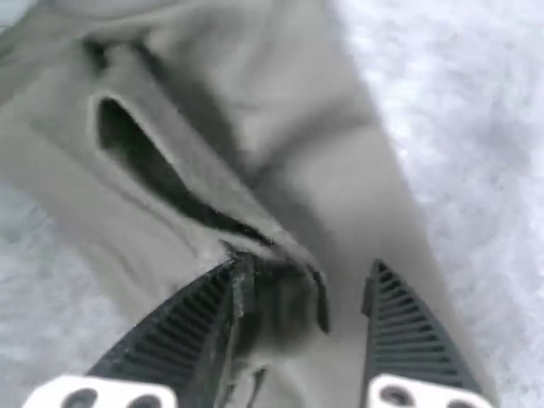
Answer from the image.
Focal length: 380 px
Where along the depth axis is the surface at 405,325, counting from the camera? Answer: 9.6 centimeters.
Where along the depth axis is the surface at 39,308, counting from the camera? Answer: 15.5 centimeters.
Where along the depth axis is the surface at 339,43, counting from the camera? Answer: 13.5 centimeters.
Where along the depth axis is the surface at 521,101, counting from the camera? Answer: 14.5 centimeters.
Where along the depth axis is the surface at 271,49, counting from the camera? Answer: 12.8 centimeters.
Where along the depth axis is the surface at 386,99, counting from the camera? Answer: 14.1 centimeters.
